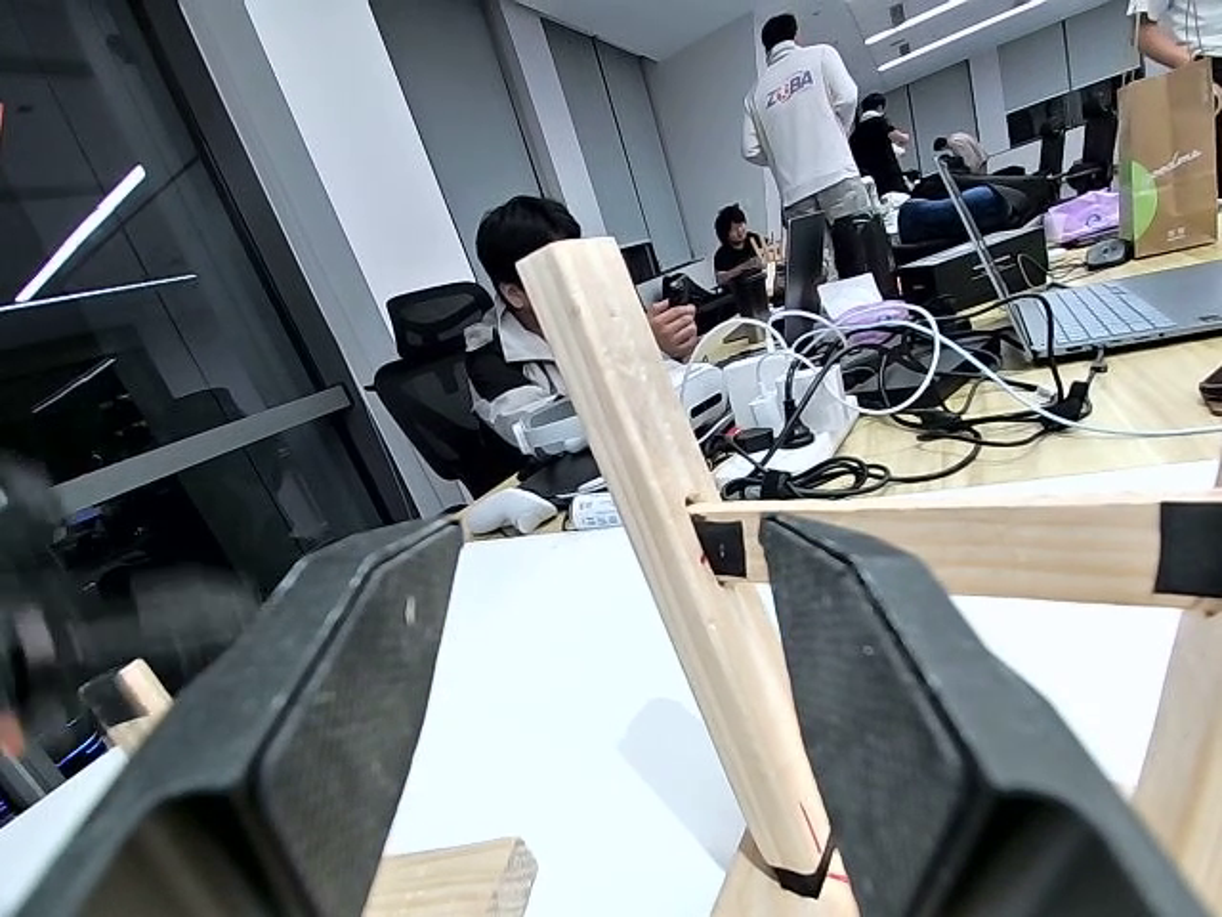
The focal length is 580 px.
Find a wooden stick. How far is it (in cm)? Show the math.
Position in the image: (583, 297)
Edge pixels: (561, 243), (816, 863)
Span in pixels = sqrt((816 - 561)^2 + (863 - 243)^2) = 670 px
Real span: about 21.1 cm
Depth = focal length * real span / span in pixels = 580 * 21.1 / 670 = 18.3 cm
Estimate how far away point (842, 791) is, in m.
0.07
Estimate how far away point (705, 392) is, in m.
0.69
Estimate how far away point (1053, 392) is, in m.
0.55
